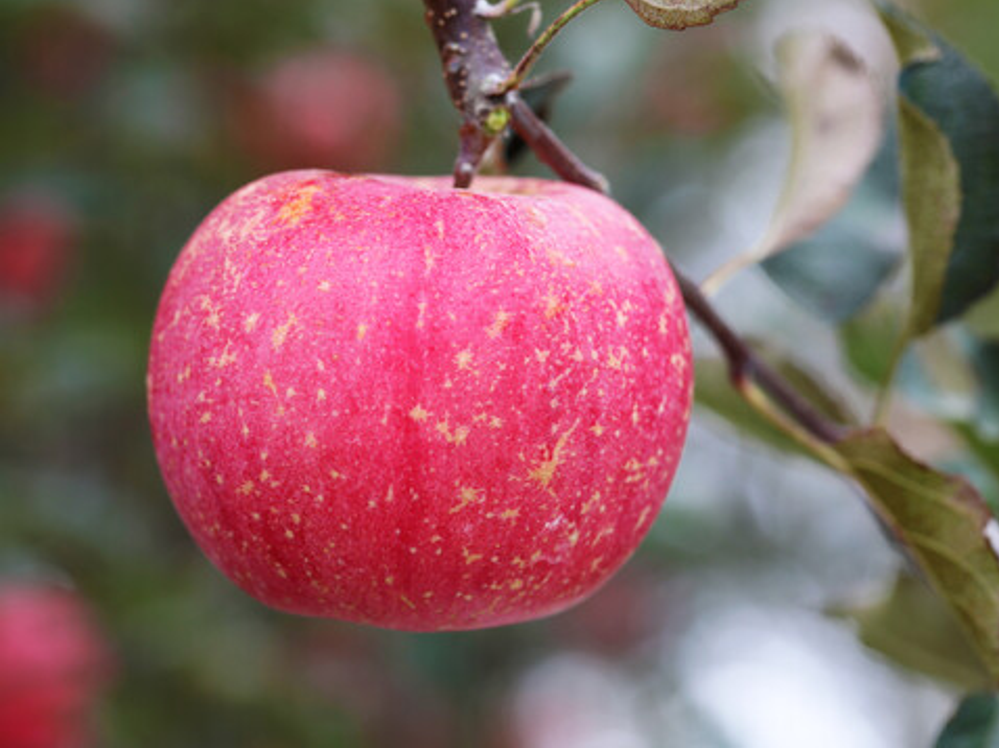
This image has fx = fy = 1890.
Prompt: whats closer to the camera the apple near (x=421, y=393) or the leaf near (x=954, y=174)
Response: The apple.

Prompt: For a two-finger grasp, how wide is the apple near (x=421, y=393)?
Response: 82 millimeters.

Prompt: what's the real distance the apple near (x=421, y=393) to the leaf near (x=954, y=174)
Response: 110 millimeters.

